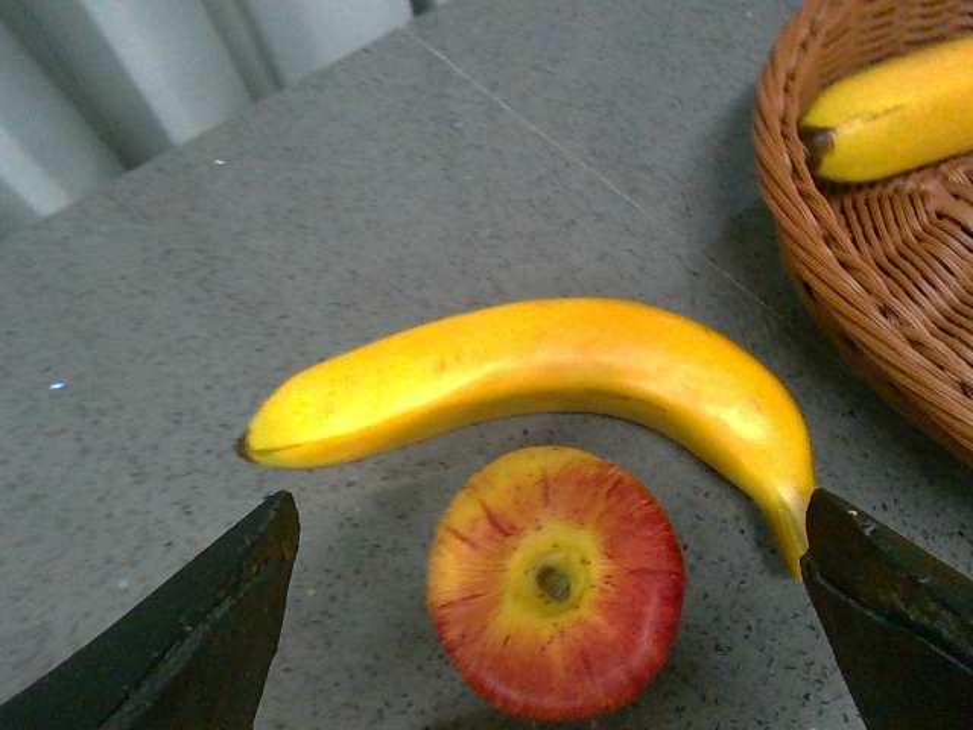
Operator: A card covers exactly one half of the image, left or right. Which half must it be if the part of the apple basket seen at (897, 224) is hidden?
A) left
B) right
Robot: B
Operator: To hold on to the banana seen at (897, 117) with a single half-width crop, which side should I cut away, right or left?
A) right
B) left
Robot: B
Operator: For the banana to come late in a sideways sweep across the picture, which side should the sweep start on, right or left?
A) right
B) left
Robot: B
